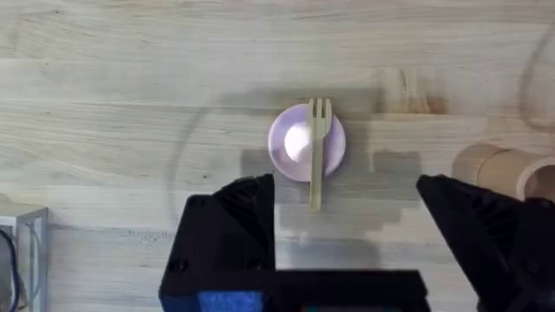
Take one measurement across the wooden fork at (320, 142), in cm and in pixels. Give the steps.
True span ≈ 11.4 cm
Opposite edges: (320, 97), (320, 206)
Apparent span = 206 - 97 = 109 px
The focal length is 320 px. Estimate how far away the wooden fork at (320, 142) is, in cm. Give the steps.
Distance from the camera = focal length × true span / apparent span = 320 × 11.4 / 109 = 33.5 cm
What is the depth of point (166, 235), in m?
0.354
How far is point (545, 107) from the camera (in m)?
0.319
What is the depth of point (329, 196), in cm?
34.0
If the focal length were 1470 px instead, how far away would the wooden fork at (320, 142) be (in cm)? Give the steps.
Distance from the camera = focal length × true span / apparent span = 1470 × 11.4 / 109 = 153.7 cm
